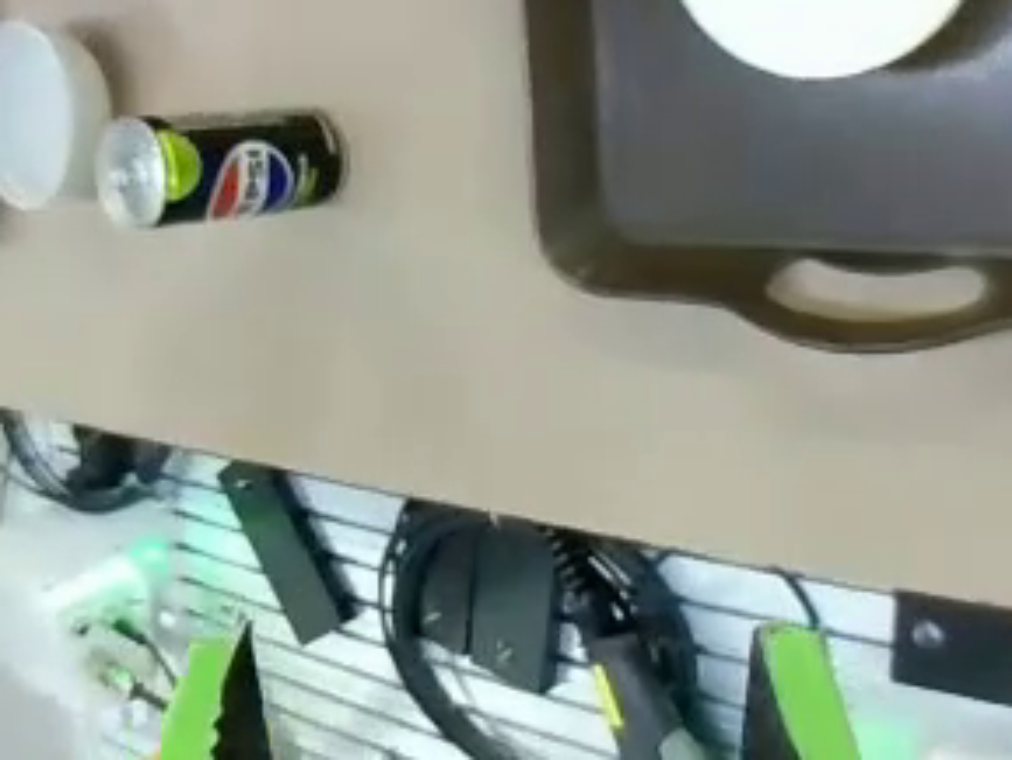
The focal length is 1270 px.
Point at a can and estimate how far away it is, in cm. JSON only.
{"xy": [246, 162], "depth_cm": 57.1}
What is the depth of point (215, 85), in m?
0.68
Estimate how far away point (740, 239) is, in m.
0.50
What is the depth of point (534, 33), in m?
0.51
